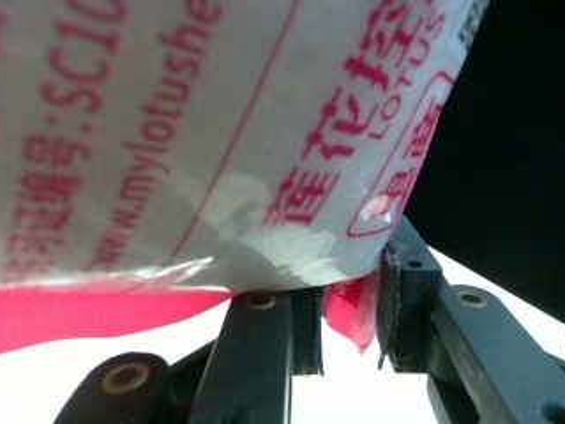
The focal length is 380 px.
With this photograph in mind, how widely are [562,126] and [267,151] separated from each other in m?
0.259

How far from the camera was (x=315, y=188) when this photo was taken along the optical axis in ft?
0.202

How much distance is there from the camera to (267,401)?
51mm

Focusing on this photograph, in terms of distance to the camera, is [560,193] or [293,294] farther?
[560,193]

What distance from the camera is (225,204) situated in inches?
2.30

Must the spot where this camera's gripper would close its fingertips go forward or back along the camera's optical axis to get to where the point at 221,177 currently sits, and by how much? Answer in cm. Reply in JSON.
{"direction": "back", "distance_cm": 5.7}

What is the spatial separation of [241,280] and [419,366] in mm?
45

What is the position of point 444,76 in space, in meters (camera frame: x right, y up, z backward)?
(0.031, 0.026, -0.072)

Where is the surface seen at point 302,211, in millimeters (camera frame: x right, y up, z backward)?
(4, 0, -64)

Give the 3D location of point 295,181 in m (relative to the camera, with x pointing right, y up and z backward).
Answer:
(0.002, 0.005, -0.059)

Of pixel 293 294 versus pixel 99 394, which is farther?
pixel 293 294

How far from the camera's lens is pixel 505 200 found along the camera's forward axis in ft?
0.855

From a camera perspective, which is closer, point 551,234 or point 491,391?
point 491,391

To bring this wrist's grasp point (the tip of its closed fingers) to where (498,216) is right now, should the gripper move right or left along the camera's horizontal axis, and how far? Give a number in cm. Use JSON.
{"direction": "right", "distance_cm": 13.9}

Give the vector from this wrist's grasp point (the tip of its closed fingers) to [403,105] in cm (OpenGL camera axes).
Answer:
(0.1, 2.5, 5.3)

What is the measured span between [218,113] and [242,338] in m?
0.036

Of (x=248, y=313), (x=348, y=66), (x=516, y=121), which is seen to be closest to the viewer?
(x=348, y=66)

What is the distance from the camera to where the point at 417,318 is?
7.8 centimetres

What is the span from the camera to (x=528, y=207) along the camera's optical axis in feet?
0.835

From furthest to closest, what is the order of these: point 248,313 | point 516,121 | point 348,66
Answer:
point 516,121, point 248,313, point 348,66

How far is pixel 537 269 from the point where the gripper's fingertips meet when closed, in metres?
0.227

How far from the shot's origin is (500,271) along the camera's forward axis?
27.4cm

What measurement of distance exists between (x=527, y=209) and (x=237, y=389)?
271mm

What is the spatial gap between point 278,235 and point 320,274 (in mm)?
16

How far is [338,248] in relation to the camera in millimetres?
73

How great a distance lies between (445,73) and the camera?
7.0cm
